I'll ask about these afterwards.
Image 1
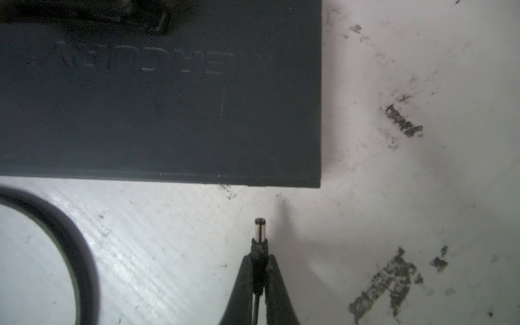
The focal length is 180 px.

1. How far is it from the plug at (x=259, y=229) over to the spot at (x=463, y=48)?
17.1 centimetres
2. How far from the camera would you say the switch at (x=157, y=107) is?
Roughly 8.3 centimetres from the viewpoint.
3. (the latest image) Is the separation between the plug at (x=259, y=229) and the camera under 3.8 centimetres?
no
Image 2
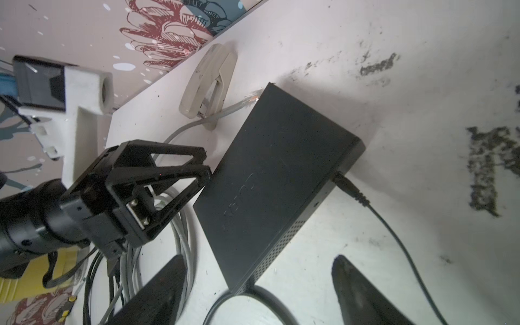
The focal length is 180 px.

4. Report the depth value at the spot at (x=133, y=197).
I'd estimate 14.6 centimetres.
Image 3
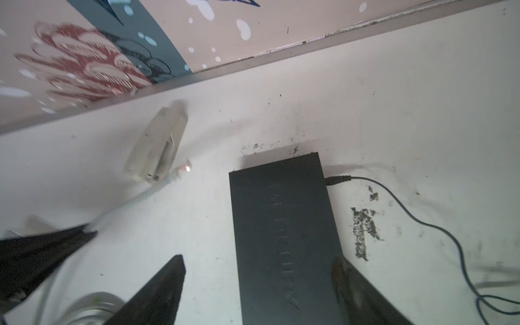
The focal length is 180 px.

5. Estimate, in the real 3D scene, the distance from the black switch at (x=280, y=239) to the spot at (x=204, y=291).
I'd say 11.3 centimetres.
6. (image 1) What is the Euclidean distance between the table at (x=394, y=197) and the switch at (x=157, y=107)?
They're about 13.8 centimetres apart.
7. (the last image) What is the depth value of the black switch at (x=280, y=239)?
It's about 18.1 centimetres away.
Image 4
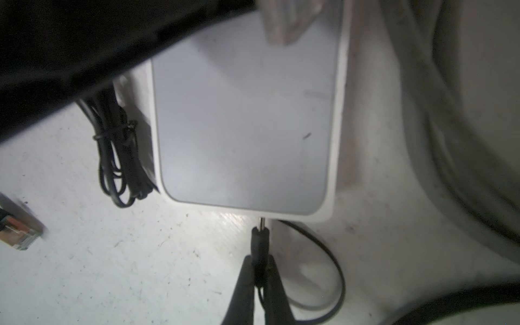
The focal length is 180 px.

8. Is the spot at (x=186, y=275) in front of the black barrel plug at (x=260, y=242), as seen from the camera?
no
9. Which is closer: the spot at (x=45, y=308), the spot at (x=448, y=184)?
The spot at (x=448, y=184), it seems.
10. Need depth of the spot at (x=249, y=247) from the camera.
Close to 9.7 centimetres.
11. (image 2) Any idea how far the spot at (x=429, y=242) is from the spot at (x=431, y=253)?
Roughly 0.6 centimetres.
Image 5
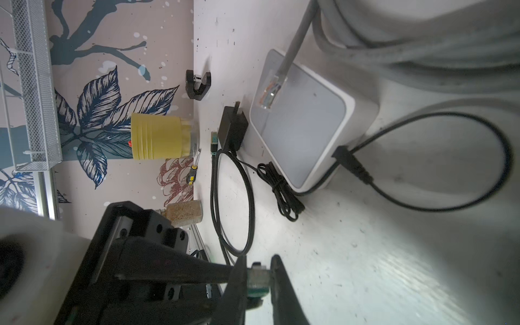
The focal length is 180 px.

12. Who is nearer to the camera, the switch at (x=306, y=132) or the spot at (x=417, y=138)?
Looks like the spot at (x=417, y=138).
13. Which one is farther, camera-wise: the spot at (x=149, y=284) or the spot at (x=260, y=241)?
I think the spot at (x=260, y=241).
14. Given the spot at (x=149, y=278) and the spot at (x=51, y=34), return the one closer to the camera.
That would be the spot at (x=149, y=278).
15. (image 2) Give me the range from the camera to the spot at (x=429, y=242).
11.0 centimetres from the camera.
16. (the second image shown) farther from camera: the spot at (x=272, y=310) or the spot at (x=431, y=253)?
Farther: the spot at (x=272, y=310)
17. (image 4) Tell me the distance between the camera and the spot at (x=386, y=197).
Somewhere near 7.9 centimetres.
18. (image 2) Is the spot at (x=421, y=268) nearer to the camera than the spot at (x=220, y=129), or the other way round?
Closer: the spot at (x=421, y=268)
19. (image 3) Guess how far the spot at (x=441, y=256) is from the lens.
Close to 16.4 centimetres.
